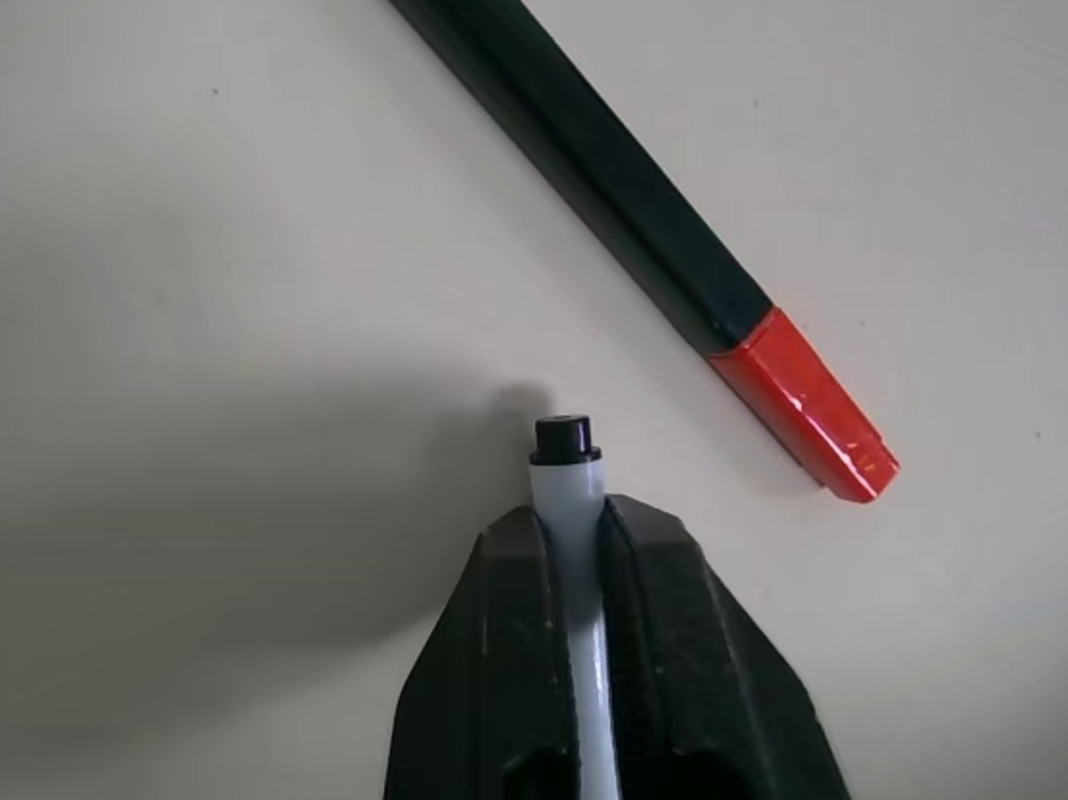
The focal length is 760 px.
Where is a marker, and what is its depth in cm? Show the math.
Location: (481, 26)
Edges: (612, 252), (679, 194)
Span in the image = sqrt((679 - 612)^2 + (252 - 194)^2) = 89 px
Real span ≈ 1.1 cm
Distance = focal length * real span / span in the image = 760 * 1.1 / 89 = 9.4 cm
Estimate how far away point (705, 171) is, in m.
0.105
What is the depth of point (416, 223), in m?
0.099
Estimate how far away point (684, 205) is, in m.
0.097
